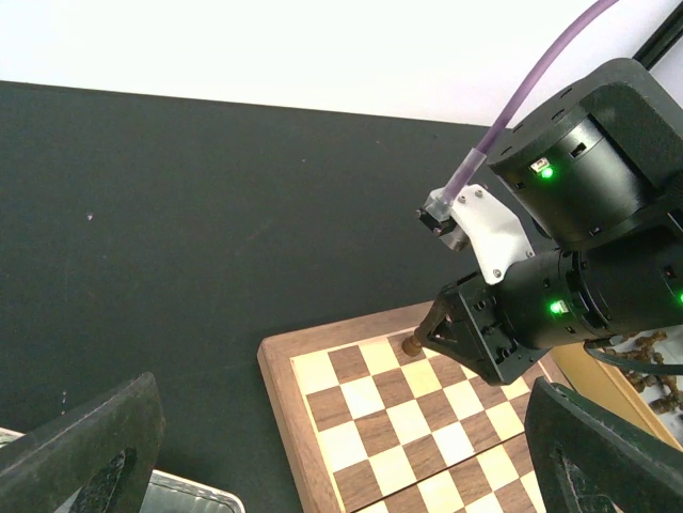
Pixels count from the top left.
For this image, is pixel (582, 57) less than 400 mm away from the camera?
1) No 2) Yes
1) No
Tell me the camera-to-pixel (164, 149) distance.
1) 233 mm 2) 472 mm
2) 472 mm
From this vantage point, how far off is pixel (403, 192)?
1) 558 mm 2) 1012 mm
1) 558 mm
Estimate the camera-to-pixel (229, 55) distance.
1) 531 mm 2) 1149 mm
1) 531 mm
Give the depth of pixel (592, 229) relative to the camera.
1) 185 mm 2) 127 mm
1) 185 mm
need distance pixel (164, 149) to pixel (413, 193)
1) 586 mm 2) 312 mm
2) 312 mm
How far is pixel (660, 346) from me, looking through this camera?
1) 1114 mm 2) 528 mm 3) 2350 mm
2) 528 mm
